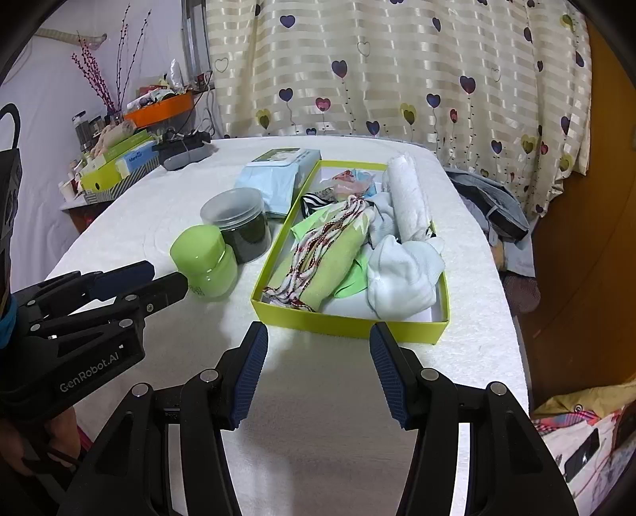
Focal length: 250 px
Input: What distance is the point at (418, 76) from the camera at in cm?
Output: 52.7
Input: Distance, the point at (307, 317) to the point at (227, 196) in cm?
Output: 16.8
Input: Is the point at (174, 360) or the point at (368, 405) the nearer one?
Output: point at (368, 405)
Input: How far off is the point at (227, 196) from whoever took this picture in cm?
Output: 25.4
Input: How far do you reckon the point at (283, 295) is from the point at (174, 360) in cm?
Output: 11.7
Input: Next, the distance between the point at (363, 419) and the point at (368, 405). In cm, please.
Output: 1.2
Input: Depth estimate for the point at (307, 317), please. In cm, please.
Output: 17.6
